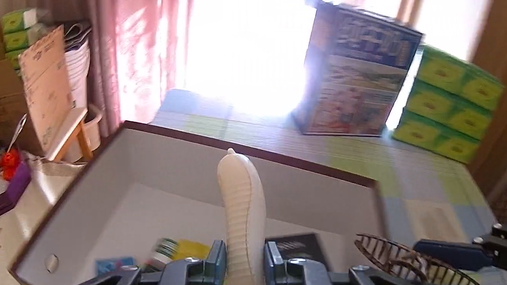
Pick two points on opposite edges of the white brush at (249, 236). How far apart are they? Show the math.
True span ≈ 1.9 cm
Edge pixels: (226, 238), (264, 235)
Span in the image = √((264 − 226)² + (238 − 235)²) = 38 px
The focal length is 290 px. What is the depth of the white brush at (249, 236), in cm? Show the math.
Depth = focal length × true span / span in the image = 290 × 1.9 / 38 = 14.5 cm
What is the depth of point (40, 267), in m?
0.222
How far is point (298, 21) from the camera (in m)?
1.453
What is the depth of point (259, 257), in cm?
13.4
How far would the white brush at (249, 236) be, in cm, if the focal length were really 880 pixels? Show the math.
Depth = focal length × true span / span in the image = 880 × 1.9 / 38 = 44.0 cm
